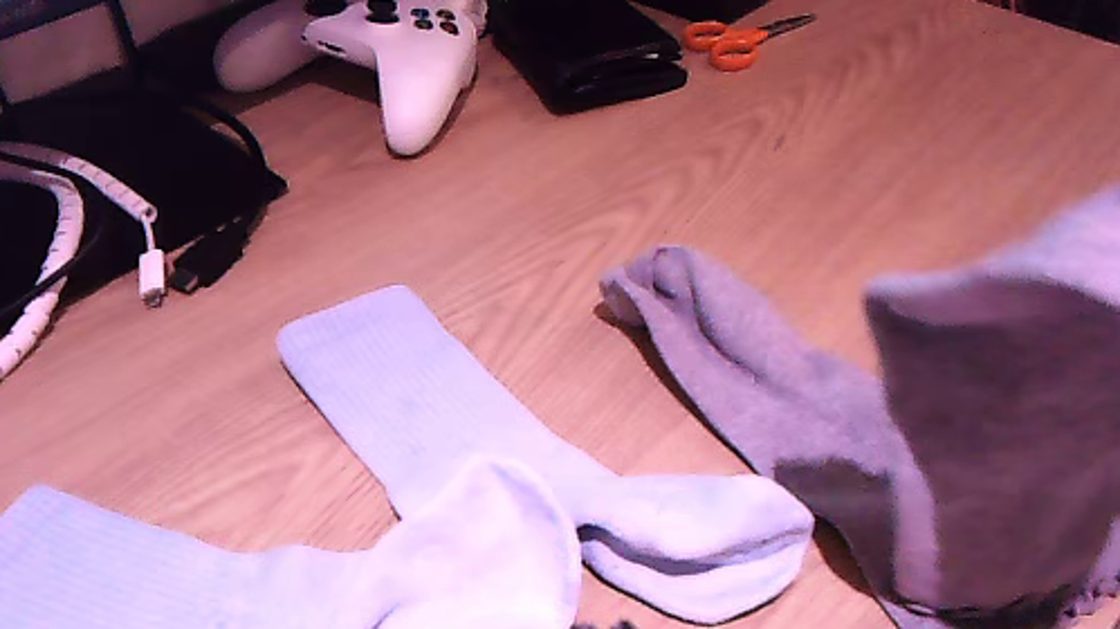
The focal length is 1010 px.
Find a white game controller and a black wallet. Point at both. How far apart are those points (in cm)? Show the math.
White game controller: pixel (414, 39), depth ≈ 56.6 cm
Black wallet: pixel (575, 39), depth ≈ 60.2 cm
Offset in the image plane ≈ 9.1 cm
Depth offset = 60.2 - 56.6 = 3.6 cm
Straight-line distance = sqrt(offset in the image plane^2 + depth offset^2) = sqrt(9.1^2 + 3.6^2) = 9.8 cm
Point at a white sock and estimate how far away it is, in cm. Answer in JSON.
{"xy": [703, 547], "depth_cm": 34.5}
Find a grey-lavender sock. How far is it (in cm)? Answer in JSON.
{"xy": [968, 472], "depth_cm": 30.1}
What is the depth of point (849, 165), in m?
0.556
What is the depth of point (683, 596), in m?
0.357
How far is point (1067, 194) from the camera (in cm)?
53.6
